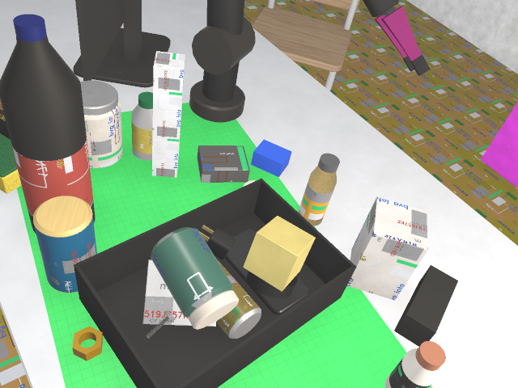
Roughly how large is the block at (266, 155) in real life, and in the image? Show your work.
True size ≈ 6.2 cm
Edges: (254, 150), (286, 164)
Apparent size = √((286 - 254)² + (164 - 150)²) = 35 px
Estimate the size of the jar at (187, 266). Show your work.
True size ≈ 11.4 cm
Edges: (168, 234), (219, 318)
Apparent size = √((219 - 168)² + (318 - 234)²) = 98 px
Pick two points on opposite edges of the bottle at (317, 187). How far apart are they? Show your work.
True size ≈ 4.0 cm
Edges: (307, 184), (331, 193)
Apparent size = √((331 - 307)² + (193 - 184)²) = 26 px
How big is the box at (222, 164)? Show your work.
True size ≈ 8.5 cm
Edges: (198, 164), (248, 164)
Apparent size = 248 - 198 = 50 px
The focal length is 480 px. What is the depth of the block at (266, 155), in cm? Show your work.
Distance from the camera = focal length · true size / apparent size = 480 · 6.2 / 35 = 85.0 cm
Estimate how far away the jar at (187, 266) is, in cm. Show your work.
Distance from the camera = focal length · true size / apparent size = 480 · 11.4 / 98 = 55.8 cm
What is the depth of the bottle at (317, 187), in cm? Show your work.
Distance from the camera = focal length · true size / apparent size = 480 · 4.0 / 26 = 73.8 cm
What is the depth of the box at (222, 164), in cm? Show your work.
Distance from the camera = focal length · true size / apparent size = 480 · 8.5 / 50 = 81.6 cm
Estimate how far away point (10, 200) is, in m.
0.725
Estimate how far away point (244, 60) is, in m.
1.138
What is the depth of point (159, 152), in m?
0.775
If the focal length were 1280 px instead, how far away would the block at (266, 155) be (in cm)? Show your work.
Distance from the camera = focal length · true size / apparent size = 1280 · 6.2 / 35 = 226.7 cm
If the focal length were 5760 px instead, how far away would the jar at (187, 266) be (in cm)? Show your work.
Distance from the camera = focal length · true size / apparent size = 5760 · 11.4 / 98 = 670.0 cm
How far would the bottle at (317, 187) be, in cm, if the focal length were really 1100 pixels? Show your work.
Distance from the camera = focal length · true size / apparent size = 1100 · 4.0 / 26 = 169.2 cm
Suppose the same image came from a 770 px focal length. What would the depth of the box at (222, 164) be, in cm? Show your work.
Distance from the camera = focal length · true size / apparent size = 770 · 8.5 / 50 = 130.9 cm
